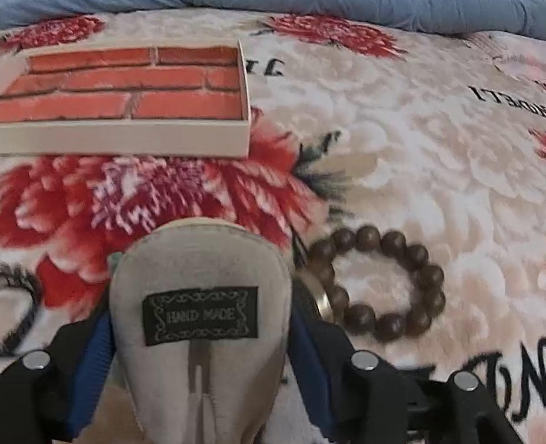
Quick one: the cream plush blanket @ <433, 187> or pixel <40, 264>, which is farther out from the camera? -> cream plush blanket @ <433, 187>
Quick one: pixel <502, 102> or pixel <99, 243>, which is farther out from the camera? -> pixel <502, 102>
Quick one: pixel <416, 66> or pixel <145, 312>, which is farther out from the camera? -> pixel <416, 66>
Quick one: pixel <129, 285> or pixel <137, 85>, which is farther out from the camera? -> pixel <137, 85>
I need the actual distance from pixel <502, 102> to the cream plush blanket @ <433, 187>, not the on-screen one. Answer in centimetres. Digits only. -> 35.1
